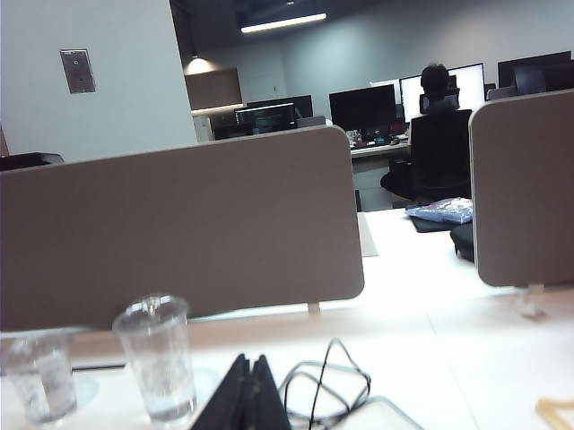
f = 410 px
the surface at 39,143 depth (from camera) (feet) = 7
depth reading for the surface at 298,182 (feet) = 2
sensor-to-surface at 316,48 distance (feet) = 16
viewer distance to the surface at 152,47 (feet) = 8
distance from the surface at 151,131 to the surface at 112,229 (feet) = 6
